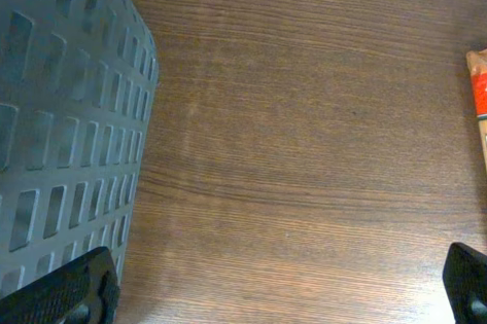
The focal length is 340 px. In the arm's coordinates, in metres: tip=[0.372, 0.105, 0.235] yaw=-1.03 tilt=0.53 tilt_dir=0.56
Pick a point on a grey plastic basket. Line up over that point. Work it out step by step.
Grey plastic basket: at (44, 114)
Going straight down, the gripper lands at: (284, 196)
Error right in the picture ≈ -0.125 m
Error up in the picture ≈ 0.055 m
Picture right, in the arm's axes = (cos(yaw), sin(yaw)) = (cos(-1.03), sin(-1.03)) = (0.515, -0.857)
Picture up, in the arm's axes = (-sin(yaw), cos(yaw)) = (0.857, 0.515)
Move = error right · picture right + error up · picture up = -0.125 · (0.515, -0.857) + 0.055 · (0.857, 0.515) = (-0.017, 0.135) m
New position = tip + move = (0.372, 0.105) + (-0.017, 0.135) = (0.355, 0.240) m
Distance to move = √((-0.017)² + 0.135²) = 0.136 m
Already lined up (within 0.02 m)? 0.136 ≥ 0.02, so no
